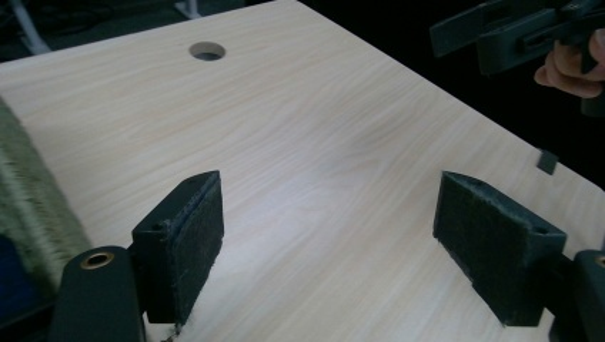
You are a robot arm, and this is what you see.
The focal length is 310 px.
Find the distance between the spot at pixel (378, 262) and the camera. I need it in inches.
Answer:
10.9 in.
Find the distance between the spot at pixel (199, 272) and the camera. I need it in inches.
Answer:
3.1 in.
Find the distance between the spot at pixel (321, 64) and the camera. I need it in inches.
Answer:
18.3 in.
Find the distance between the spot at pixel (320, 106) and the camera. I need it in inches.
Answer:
15.8 in.
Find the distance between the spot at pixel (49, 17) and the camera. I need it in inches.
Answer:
60.5 in.
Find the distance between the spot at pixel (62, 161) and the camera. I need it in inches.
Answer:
11.1 in.
